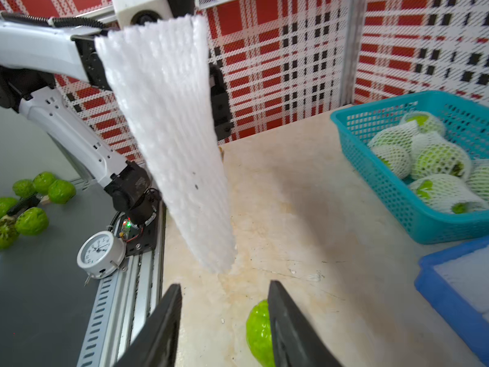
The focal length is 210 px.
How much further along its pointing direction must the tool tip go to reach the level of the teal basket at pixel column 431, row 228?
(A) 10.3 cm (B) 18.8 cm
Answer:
B
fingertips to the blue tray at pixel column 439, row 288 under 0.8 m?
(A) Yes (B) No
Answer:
A
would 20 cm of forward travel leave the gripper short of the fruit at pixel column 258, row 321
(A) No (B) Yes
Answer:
A
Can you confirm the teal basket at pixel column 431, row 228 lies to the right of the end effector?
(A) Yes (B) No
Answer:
A
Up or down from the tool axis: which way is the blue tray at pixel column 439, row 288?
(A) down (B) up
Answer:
A
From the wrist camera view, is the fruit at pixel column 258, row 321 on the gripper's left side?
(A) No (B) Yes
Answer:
A
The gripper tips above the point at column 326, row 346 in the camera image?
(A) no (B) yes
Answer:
B
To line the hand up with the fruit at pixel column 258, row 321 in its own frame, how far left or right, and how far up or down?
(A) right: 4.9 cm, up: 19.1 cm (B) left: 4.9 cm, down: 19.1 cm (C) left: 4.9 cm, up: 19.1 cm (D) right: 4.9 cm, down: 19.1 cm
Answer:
D
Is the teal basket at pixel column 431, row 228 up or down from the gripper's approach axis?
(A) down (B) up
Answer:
A
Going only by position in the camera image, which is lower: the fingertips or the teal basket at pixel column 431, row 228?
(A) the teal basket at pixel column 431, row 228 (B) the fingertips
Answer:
B
